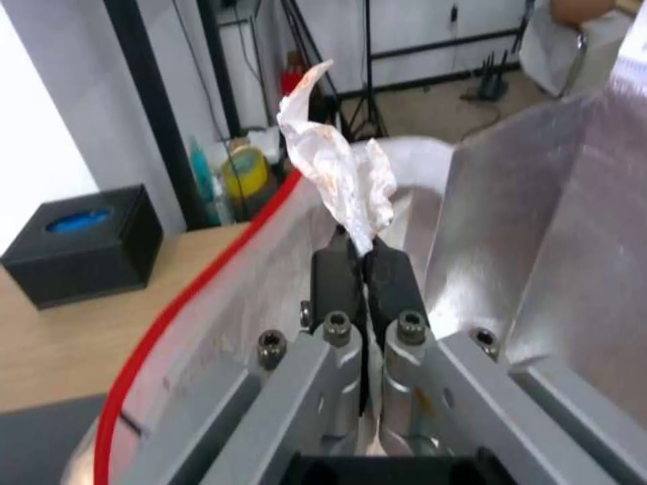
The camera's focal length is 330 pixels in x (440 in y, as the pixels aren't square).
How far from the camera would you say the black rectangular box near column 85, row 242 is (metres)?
Approximately 0.542m.
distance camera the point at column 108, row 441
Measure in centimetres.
About 13.3cm.
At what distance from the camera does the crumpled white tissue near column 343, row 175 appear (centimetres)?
12.7cm from the camera.
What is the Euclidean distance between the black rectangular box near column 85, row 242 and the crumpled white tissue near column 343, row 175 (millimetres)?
Just about 579mm.
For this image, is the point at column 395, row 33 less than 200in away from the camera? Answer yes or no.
yes
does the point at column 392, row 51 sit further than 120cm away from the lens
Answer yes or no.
yes
